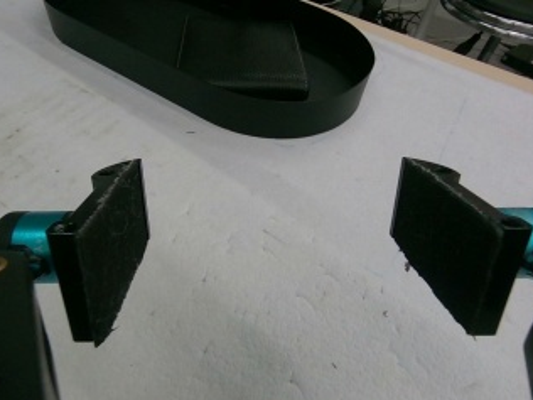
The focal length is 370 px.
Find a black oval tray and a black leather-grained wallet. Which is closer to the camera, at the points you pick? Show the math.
Black oval tray: pixel (142, 32), depth ≈ 32.6 cm
Black leather-grained wallet: pixel (240, 54), depth ≈ 28.2 cm
Comparison: 28.2 < 32.6
Answer: black leather-grained wallet
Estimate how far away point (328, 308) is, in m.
0.171
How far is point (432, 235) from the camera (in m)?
0.093
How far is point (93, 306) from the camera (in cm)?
7.8
